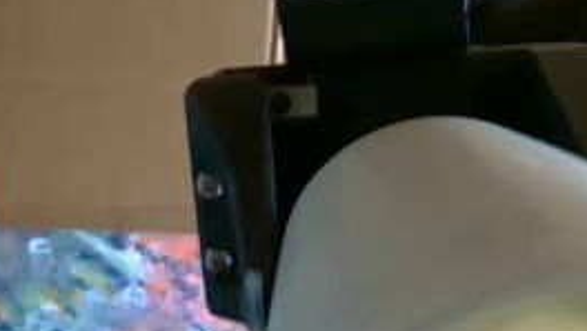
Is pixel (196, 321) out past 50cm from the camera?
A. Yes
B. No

A. Yes

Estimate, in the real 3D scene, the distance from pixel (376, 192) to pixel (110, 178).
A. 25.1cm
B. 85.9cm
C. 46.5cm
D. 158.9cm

B. 85.9cm

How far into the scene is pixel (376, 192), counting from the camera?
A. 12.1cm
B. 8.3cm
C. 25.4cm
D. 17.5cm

A. 12.1cm

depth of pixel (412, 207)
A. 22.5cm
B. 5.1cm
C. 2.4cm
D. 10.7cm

D. 10.7cm

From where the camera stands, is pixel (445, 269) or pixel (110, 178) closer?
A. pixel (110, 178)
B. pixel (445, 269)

B. pixel (445, 269)

